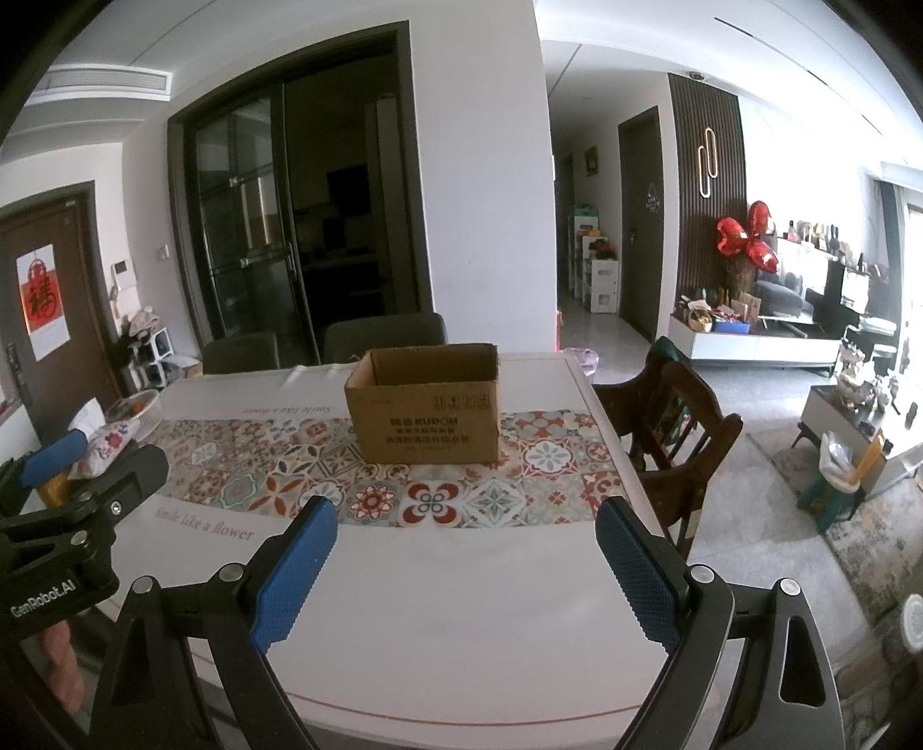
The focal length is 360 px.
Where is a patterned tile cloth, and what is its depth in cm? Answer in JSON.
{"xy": [552, 472], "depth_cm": 53.7}
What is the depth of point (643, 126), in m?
2.130
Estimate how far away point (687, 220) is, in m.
1.973
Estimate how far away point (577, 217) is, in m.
3.688
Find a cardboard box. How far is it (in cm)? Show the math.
Position in the image: (421, 404)
Endpoints: (347, 405), (497, 402)
Size in pixels = √((497 − 347)² + (405 − 402)²) = 150 px
Actual size ≈ 22.6 cm
Depth = focal length × actual size / size in pixels = 360 × 22.6 / 150 = 54.2 cm
